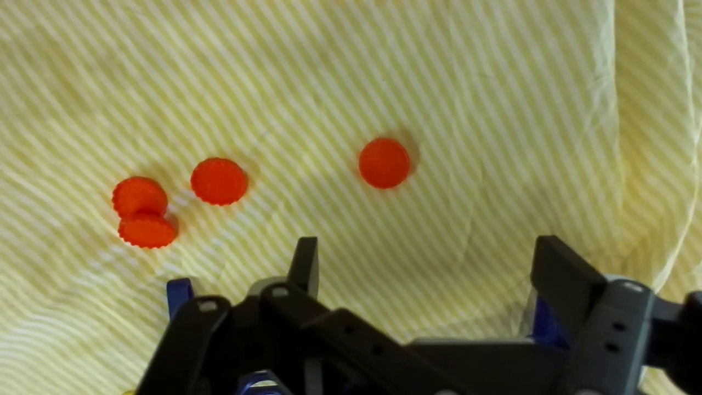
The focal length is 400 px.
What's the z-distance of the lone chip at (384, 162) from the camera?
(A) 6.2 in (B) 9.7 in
(B)
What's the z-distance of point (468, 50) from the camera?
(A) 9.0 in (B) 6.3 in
(A)
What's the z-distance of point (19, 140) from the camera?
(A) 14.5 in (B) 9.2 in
(B)
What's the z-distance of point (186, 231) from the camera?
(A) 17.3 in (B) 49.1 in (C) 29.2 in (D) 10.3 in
(D)
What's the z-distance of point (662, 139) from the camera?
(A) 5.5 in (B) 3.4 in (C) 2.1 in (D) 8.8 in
(D)
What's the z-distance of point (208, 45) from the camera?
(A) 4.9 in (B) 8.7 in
(B)
